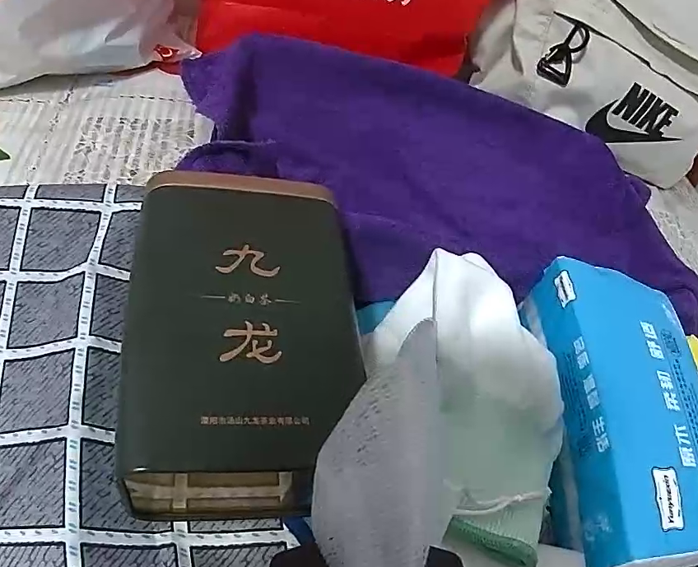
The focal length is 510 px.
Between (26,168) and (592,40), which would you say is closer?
(26,168)

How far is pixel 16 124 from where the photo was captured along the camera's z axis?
27.8cm

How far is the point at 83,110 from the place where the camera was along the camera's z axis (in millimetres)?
302

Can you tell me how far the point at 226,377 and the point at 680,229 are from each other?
0.500 m

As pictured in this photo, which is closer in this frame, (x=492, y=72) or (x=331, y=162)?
(x=331, y=162)

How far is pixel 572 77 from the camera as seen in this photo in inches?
15.69

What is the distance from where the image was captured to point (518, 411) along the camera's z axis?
0.597 ft

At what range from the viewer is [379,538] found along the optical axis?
0.084m

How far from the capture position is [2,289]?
0.193 meters

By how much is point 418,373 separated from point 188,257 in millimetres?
91

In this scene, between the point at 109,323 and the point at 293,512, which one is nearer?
the point at 293,512

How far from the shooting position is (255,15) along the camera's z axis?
0.361m

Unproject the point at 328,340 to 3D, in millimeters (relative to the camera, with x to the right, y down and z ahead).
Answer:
(-6, 18, 160)

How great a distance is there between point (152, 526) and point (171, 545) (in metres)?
0.010

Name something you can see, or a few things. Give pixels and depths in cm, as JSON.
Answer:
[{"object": "purple towel", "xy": [437, 162], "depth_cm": 35.2}, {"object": "pale green cuff", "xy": [510, 521], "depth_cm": 15.2}, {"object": "thin white sock-like cloth", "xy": [371, 467], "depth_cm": 9.3}, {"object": "beige Nike bag", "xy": [610, 72], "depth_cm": 39.6}, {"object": "dark green tin", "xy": [239, 343], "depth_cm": 14.8}, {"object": "blue tissue pack", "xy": [626, 417], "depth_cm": 18.4}]

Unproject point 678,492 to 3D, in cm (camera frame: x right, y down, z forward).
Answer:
(13.8, 8.0, 16.4)

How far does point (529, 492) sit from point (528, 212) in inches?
9.28

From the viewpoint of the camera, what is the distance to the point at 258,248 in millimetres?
174
